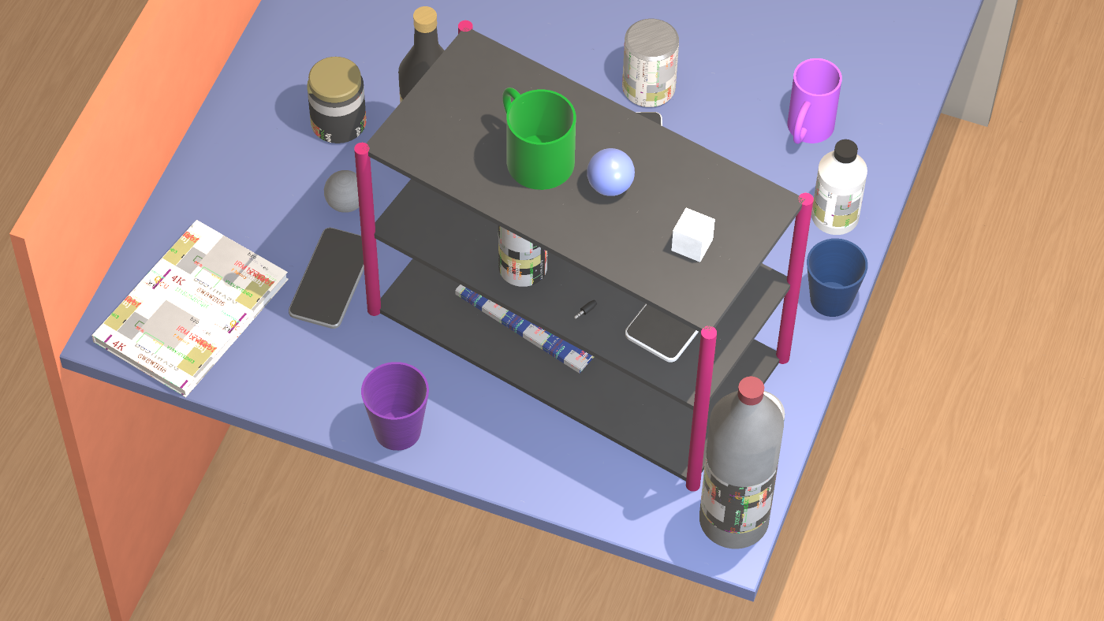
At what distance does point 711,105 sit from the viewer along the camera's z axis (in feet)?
12.749

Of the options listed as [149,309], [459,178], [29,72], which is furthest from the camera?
[29,72]

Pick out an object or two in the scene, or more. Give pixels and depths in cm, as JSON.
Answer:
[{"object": "book", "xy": [190, 308], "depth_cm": 367.1}, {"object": "ball", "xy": [342, 191], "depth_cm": 373.6}]

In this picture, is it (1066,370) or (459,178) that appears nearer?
(459,178)

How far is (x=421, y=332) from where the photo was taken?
12.026 feet

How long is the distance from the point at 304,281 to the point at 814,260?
670mm

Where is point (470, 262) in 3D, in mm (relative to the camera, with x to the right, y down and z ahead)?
(-102, -60, 3516)

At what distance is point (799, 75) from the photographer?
3809 millimetres

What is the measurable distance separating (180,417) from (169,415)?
0.054m

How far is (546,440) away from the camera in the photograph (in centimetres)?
358.6

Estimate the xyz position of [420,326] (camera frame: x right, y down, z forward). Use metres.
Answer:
(-0.171, 0.021, 3.669)

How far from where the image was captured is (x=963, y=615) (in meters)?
4.307

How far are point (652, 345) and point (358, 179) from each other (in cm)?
41.3

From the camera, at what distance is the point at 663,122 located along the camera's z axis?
12.692ft

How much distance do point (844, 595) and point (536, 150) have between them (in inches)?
50.65

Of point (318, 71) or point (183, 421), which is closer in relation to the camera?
point (318, 71)

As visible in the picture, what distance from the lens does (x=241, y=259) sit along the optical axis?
371.5 centimetres

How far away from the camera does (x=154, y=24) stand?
3.608 meters
